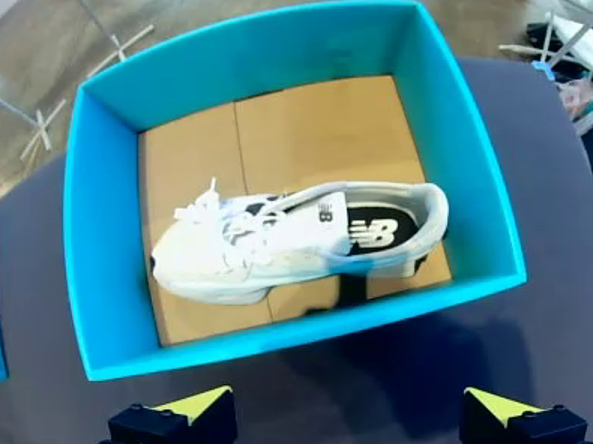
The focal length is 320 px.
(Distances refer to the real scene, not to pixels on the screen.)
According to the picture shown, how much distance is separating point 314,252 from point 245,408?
22.0 cm

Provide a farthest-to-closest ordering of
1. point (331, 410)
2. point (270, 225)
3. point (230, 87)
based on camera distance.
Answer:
point (230, 87), point (331, 410), point (270, 225)

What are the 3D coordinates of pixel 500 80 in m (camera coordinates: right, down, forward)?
(0.305, -0.245, 0.392)

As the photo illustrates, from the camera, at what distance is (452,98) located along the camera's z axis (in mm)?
253

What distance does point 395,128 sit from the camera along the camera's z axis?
14.67 inches

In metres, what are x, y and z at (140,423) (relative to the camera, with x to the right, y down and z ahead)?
(-0.046, 0.051, 0.066)

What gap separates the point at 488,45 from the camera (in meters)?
1.33

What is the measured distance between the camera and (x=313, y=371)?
0.32m

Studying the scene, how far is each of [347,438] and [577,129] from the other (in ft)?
5.34

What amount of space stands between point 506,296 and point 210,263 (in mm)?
342

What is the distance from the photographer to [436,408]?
299 mm

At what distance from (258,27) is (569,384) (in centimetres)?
60.4

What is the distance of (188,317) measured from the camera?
342 mm

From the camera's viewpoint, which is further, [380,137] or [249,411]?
[380,137]

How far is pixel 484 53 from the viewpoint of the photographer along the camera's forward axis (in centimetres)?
131.9

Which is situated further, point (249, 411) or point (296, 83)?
point (296, 83)

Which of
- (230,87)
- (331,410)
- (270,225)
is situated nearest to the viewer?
(270,225)

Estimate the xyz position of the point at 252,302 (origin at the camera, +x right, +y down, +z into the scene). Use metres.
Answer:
(-0.046, 0.081, 0.318)

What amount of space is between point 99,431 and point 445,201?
0.53 m

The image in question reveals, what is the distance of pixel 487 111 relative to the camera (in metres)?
0.38

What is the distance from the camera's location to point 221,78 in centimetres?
34.4

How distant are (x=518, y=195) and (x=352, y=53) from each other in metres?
0.28
